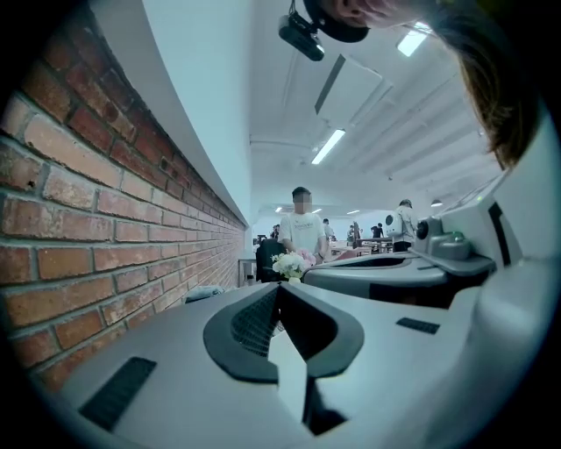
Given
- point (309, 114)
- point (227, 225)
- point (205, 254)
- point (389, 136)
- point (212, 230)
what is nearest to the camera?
point (205, 254)

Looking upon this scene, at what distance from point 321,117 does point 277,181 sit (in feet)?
6.659

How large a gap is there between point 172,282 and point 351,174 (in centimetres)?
457.4

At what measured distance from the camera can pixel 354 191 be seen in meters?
3.718

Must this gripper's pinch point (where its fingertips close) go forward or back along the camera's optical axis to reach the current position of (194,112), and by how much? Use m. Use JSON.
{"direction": "forward", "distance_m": 0.145}

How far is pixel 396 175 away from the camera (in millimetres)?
3368

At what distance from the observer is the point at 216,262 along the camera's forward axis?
942 millimetres

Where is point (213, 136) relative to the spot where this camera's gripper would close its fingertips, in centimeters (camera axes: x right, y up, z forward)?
(-26.0, 38.5, 32.0)

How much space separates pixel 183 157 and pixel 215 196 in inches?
18.96

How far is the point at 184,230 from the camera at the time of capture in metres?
0.506

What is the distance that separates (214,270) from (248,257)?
1393mm

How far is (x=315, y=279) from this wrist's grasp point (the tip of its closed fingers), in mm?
26

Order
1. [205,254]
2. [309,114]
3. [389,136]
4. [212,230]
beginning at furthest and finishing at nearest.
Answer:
1. [389,136]
2. [309,114]
3. [212,230]
4. [205,254]

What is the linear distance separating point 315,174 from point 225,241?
3.128 meters

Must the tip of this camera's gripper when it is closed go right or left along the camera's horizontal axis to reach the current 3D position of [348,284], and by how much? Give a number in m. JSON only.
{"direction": "right", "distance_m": 0.038}

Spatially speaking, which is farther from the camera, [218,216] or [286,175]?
[286,175]

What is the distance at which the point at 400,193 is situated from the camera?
3487 mm

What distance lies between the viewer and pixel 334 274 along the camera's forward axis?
0.087m

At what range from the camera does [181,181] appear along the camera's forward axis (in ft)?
1.516

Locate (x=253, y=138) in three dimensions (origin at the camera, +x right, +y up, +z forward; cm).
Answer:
(-41.7, 141.5, 199.9)

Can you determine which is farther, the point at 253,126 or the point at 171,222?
the point at 253,126

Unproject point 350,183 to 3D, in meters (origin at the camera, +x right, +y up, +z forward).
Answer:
(2.205, 1.165, 3.683)

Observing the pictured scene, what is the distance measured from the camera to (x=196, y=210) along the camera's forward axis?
24.61 inches

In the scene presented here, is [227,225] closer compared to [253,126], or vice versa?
[227,225]

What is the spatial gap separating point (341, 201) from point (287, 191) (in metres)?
1.644

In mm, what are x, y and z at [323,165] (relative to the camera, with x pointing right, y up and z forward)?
(1322, 1640, 3556)

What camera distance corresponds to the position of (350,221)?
439.2cm
